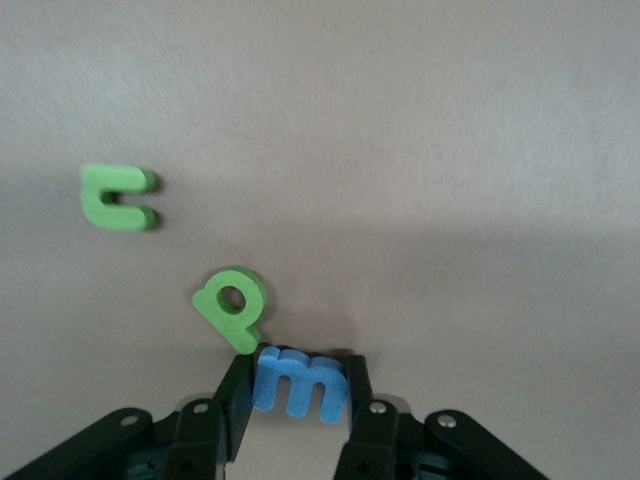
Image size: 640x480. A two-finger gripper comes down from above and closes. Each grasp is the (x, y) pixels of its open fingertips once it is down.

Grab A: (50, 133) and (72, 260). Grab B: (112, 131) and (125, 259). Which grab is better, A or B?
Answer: B

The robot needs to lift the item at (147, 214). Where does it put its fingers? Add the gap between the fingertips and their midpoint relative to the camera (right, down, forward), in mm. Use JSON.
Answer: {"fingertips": [[61, 194], [183, 199]], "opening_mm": 47, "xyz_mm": [-77, -18, 148]}

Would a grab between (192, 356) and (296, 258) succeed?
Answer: Yes

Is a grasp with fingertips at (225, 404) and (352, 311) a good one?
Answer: No

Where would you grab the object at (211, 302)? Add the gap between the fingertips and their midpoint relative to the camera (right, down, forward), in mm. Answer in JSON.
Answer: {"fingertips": [[201, 345], [289, 272]], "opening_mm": 48, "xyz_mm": [-31, 26, 155]}

